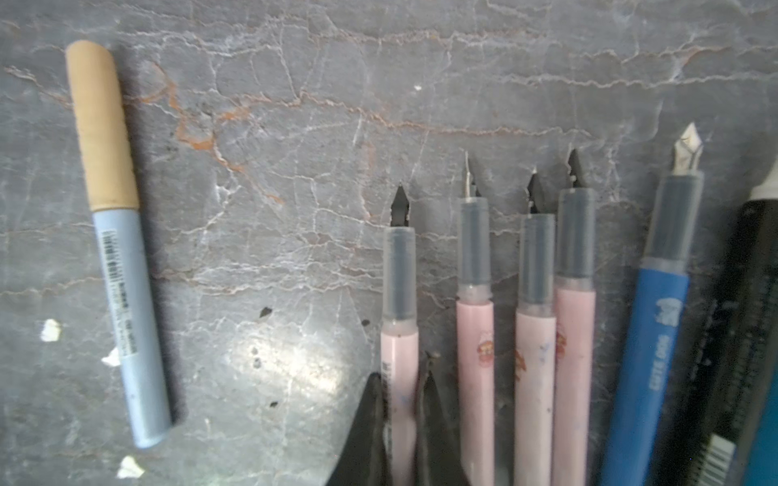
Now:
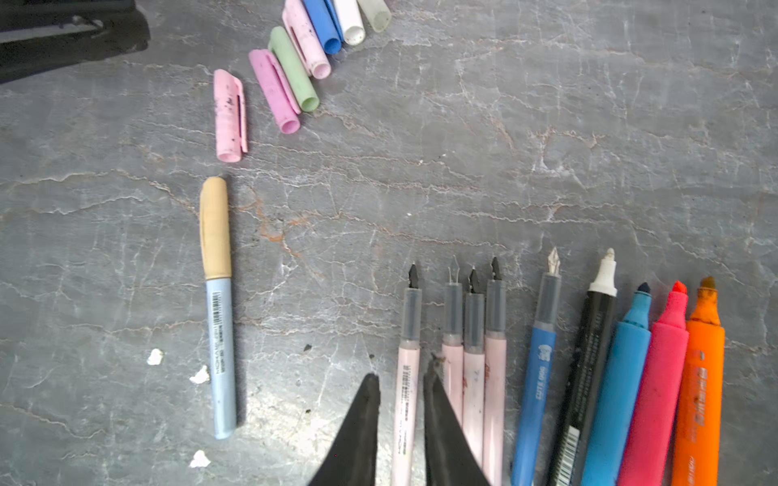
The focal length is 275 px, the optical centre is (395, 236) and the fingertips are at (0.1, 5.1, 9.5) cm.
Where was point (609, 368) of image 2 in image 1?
out of view
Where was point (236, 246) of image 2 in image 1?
[145, 160]
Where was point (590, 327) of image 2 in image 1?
[757, 264]
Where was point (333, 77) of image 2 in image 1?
out of view
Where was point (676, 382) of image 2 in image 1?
out of view
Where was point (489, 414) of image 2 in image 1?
[564, 413]
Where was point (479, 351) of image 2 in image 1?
[546, 313]
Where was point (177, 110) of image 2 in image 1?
out of view
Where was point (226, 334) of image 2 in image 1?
[134, 295]
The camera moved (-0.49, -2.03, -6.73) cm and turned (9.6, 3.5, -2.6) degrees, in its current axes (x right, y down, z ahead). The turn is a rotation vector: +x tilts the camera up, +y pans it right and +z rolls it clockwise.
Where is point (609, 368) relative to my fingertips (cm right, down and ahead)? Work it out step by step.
Match in image 1: out of view, so can't triangulate
Depth by eye ≈ 15.1 cm
Right of the camera ≈ 11.8 cm
Down from the camera ≈ 6.8 cm
Offset = (right, down, depth) − fingertips = (11.8, 6.8, 15.1) − (0.1, 5.1, 9.5) = (11.7, 1.7, 5.6) cm
If I closed now, would that point be between the fingertips? no
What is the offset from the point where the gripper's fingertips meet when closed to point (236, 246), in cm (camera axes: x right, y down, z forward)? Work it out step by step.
Match in image 1: (145, 160)
Lens distortion: small
With the camera's turn undone = (145, 160) rotated by (-9.6, -3.5, 2.6) degrees = (125, 193)
Disparity in x = 125 − 236 = -111 px
Pixels from centre = 125 − 395 = -270 px
Depth = (focal length × move right − pixels from centre × move ahead) ÷ disparity = (275 × (-0.49) − (-270) × (-6.73)) ÷ (-111) = (-134.75 − 1817.1) ÷ (-111) = -1951.85 ÷ (-111) = 17.6 cm
Right of the camera = (x − centre x) × depth ÷ focal length = (236 − 395) × 17.6 ÷ 275 = -10.2 cm
Down from the camera = (y − centre y) × depth ÷ focal length = (246 − 236) × 17.6 ÷ 275 = 0.6 cm
Offset = (right, down, depth) − fingertips = (-10.2, 0.6, 17.6) − (0.1, 5.1, 9.5) = (-10.3, -4.5, 8.1) cm
If I closed now, would that point be between the fingertips? no
